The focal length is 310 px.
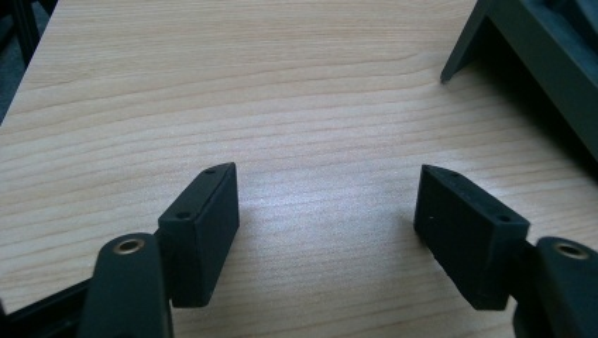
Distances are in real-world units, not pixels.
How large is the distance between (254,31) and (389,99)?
0.260ft

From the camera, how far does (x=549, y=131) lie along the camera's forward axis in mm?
130

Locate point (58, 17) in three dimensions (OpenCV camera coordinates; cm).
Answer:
(-13.1, -8.3, 16.6)

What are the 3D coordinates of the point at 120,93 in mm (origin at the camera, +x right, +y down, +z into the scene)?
(-81, -35, 139)

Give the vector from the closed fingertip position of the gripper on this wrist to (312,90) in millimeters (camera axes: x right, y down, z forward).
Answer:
(-4, -44, 27)

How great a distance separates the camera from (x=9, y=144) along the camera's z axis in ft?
0.410

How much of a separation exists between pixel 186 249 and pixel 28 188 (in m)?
0.094

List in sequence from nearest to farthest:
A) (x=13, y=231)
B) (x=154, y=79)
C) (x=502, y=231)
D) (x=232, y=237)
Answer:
(x=502, y=231) < (x=232, y=237) < (x=13, y=231) < (x=154, y=79)

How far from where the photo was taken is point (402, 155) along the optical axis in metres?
0.123

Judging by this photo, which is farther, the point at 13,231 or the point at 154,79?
the point at 154,79

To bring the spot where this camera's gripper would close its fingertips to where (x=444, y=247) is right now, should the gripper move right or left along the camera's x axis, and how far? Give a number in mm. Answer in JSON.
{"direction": "right", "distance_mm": 29}

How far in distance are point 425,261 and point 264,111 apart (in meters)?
0.087

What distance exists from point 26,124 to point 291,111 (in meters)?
0.114

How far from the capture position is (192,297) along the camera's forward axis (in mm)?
67

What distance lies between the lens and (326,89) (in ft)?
0.463

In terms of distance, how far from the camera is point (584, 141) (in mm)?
113

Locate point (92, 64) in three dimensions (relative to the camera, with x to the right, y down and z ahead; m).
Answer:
(-0.101, -0.051, 0.148)

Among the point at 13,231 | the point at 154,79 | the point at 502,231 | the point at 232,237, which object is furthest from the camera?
the point at 154,79

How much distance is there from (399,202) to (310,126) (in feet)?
0.157

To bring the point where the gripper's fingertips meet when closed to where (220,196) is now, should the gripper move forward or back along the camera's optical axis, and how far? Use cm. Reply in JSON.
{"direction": "back", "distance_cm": 3.8}

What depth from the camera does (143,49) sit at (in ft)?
0.503

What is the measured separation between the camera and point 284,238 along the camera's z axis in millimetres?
107

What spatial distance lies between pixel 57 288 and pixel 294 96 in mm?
112

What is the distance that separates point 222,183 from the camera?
78 millimetres

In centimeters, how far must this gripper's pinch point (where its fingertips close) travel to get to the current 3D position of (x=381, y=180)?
2.3

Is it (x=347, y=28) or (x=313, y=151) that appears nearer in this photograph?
(x=313, y=151)

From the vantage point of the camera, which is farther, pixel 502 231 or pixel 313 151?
pixel 313 151
